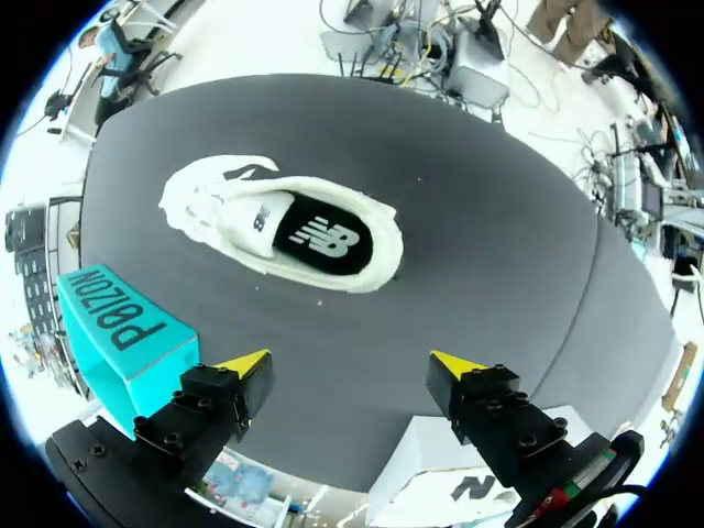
Please tell me the depth of point (x=248, y=110) as seen from the camera.
A. 0.069 meters
B. 0.228 meters
C. 0.125 meters
B. 0.228 meters

I need to know if point (x=425, y=340) is closer than 0.1 meters to the camera.
A. No
B. Yes
A. No

What's the depth to point (x=234, y=336)?
A. 0.286 meters
B. 0.064 meters
C. 0.174 meters
D. 0.106 meters
A. 0.286 meters

Taking depth into account, what's the distance between point (x=234, y=336) and point (x=494, y=108)?
A. 1.206 meters
B. 2.441 meters
A. 1.206 meters

Tell me the distance from the viewpoint to point (x=310, y=297).
A. 0.437 meters
B. 0.263 meters
B. 0.263 meters

